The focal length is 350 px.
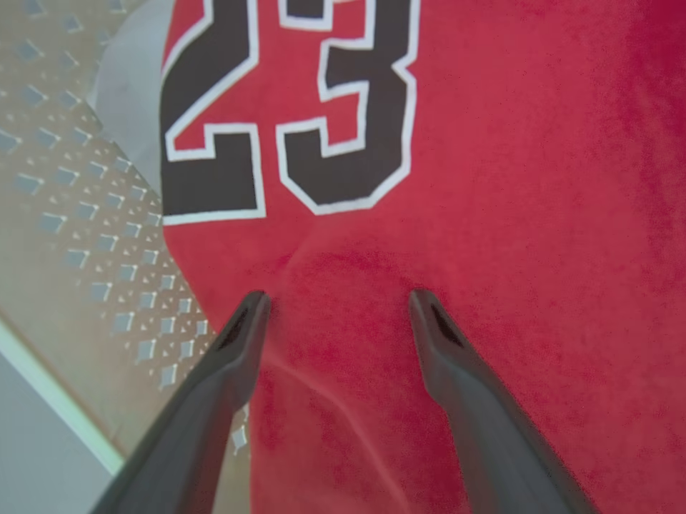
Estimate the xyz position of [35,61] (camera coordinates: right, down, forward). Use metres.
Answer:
(-0.096, -0.061, 0.104)

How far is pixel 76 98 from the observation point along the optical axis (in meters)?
0.12

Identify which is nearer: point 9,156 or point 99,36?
point 9,156

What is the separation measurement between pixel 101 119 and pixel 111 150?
1.2 centimetres

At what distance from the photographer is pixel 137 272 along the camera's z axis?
13.0 centimetres

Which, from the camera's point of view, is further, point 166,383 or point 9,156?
point 166,383

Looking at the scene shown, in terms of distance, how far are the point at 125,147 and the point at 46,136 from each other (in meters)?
0.03

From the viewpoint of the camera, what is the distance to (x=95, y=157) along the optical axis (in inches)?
5.03

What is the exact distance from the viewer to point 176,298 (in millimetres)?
143

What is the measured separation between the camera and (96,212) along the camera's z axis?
0.12 metres

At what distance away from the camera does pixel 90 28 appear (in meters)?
0.12

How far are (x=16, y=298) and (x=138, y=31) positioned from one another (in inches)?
4.11

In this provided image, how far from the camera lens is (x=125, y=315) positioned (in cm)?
11.7

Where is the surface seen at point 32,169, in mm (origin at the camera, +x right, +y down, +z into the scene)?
(-95, -27, 102)

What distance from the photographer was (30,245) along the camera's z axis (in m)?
0.09

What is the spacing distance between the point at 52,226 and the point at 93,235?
0.048 feet

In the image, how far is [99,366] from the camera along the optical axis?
101mm

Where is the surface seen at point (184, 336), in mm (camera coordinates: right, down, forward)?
(-64, 32, 138)

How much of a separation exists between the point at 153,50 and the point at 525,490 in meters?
0.17

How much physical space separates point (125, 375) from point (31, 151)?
76 mm
